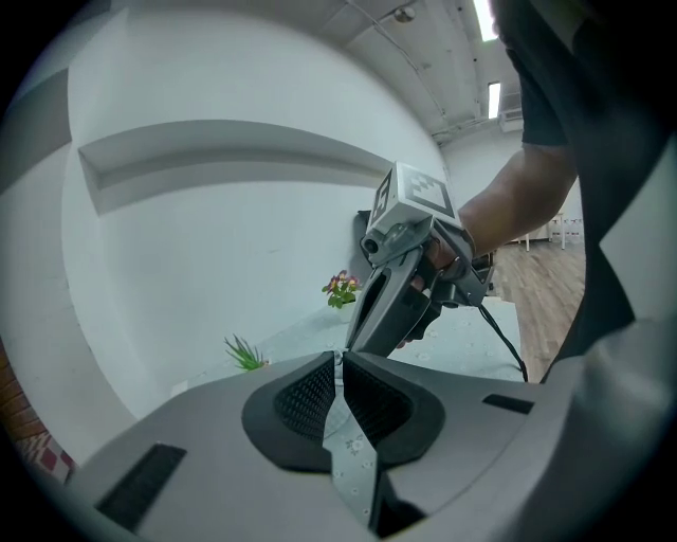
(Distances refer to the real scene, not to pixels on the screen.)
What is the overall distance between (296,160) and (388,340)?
0.836m

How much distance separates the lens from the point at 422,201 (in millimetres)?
123

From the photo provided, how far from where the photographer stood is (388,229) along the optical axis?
0.159 metres

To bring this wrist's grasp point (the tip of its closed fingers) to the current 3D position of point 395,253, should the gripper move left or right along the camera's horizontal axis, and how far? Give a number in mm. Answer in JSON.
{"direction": "right", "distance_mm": 49}

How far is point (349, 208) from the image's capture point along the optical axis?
89.2cm

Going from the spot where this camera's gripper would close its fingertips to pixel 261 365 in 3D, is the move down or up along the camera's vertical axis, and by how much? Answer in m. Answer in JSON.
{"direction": "down", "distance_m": 0.143}

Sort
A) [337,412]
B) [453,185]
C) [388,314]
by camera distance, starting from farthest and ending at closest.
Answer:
[453,185]
[337,412]
[388,314]

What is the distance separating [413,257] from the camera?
0.124 meters

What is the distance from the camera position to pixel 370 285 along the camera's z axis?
175 mm

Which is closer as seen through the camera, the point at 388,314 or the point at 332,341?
the point at 388,314

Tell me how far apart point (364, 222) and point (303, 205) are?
0.439m

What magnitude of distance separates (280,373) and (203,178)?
26.03 inches

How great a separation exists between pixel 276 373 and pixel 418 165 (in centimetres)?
212.9

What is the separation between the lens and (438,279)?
0.145 m

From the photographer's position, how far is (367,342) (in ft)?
0.368

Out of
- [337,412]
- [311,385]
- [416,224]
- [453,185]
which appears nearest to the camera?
[311,385]

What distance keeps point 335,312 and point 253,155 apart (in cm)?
72.0

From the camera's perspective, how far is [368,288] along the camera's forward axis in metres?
0.174

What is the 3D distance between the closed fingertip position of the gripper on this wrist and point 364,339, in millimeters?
13

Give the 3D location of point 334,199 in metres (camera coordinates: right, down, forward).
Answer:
(-0.019, -0.392, 0.814)

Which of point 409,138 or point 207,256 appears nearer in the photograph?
point 207,256

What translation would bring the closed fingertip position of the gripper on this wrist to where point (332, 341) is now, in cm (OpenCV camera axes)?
(-2.3, 13.7, 30.6)

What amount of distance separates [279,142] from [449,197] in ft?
2.313

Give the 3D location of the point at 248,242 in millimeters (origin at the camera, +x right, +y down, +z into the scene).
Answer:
(-321, -104, 519)

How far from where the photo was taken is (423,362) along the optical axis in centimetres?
26.0

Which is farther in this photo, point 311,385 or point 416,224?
point 416,224

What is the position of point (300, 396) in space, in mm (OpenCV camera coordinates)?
(-18, 59, 63)
